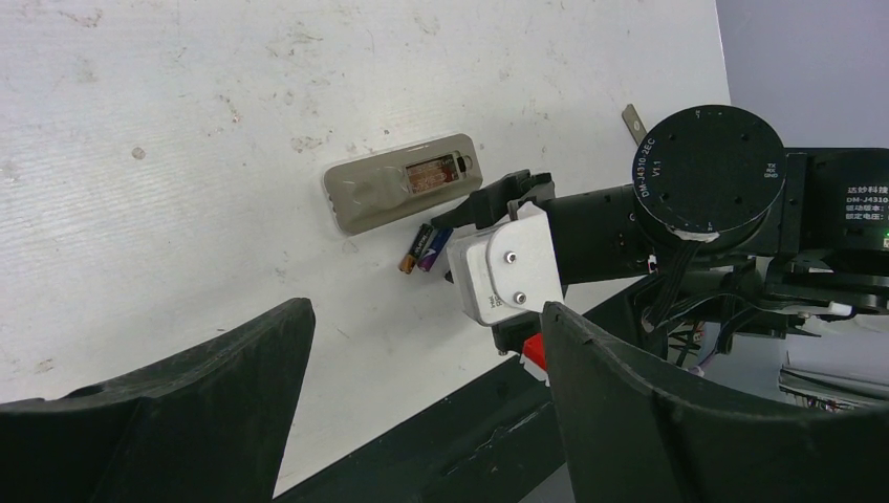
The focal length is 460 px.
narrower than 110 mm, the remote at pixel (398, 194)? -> Yes
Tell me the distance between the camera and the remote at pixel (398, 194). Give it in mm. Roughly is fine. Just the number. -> 336
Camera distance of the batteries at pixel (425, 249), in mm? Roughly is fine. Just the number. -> 368
